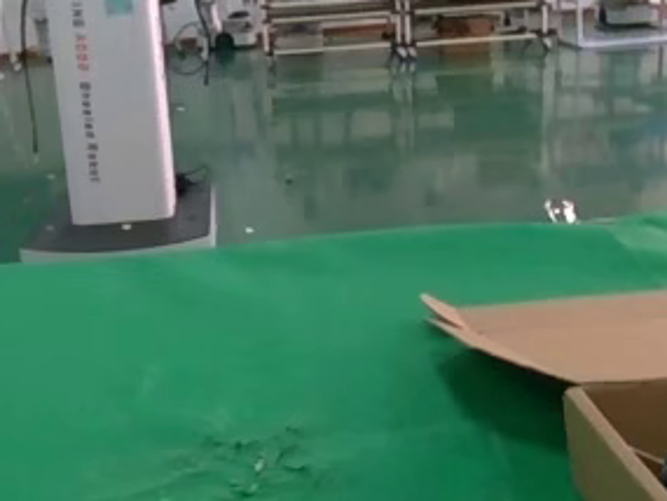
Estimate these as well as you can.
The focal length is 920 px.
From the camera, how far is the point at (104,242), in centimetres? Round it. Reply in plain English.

From where the picture was taken, the point at (104,242) is about 263 centimetres away.

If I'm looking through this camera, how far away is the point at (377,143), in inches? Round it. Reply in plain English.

From where the picture was taken, the point at (377,143) is about 165 inches away.

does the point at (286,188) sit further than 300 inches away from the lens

no

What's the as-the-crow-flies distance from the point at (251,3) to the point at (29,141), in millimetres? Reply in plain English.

Straight-line distance, the point at (251,3) to the point at (29,141): 1957 millimetres.

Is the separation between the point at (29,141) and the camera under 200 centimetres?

no

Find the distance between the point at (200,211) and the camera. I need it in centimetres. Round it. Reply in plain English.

The point at (200,211) is at a depth of 286 centimetres.

